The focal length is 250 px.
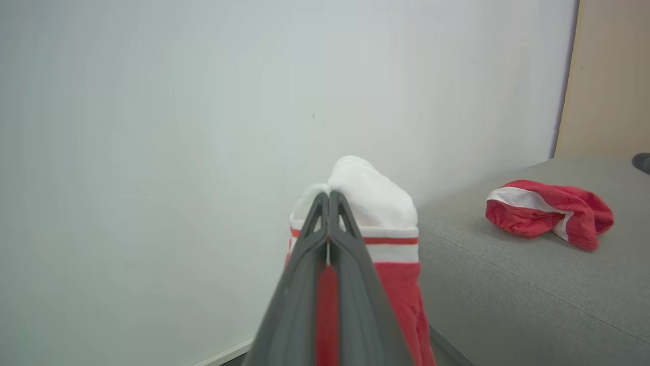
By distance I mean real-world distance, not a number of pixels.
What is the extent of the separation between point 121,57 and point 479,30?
90.6 cm

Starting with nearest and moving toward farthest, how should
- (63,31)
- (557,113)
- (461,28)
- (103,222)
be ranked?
(63,31) → (103,222) → (461,28) → (557,113)

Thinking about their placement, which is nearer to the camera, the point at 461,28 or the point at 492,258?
the point at 492,258

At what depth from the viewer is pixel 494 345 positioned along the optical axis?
0.421m

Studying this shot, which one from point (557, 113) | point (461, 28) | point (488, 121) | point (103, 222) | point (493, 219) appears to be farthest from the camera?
point (557, 113)

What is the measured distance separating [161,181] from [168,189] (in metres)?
0.018

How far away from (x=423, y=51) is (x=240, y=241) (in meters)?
0.665

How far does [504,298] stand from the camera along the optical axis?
0.408 m

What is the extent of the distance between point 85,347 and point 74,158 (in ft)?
1.134

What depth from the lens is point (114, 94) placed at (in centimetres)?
36.5

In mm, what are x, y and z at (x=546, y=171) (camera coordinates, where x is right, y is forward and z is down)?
(737, 803, -78)

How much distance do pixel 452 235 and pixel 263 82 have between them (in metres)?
0.494

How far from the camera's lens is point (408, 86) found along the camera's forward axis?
2.146 ft

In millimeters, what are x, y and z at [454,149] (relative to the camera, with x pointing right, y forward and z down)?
(427, 817, -152)

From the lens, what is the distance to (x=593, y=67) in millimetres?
854

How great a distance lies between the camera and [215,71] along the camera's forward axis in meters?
0.428

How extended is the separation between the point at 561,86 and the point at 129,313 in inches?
68.04

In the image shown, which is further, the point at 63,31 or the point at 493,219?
the point at 493,219

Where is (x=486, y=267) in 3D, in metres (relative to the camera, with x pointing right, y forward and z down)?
(0.292, 0.445, 0.134)

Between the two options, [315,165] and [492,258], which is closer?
[492,258]

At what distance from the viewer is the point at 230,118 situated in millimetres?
460

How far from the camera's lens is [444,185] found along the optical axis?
0.841m

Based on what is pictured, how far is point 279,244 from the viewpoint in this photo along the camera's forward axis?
576 mm
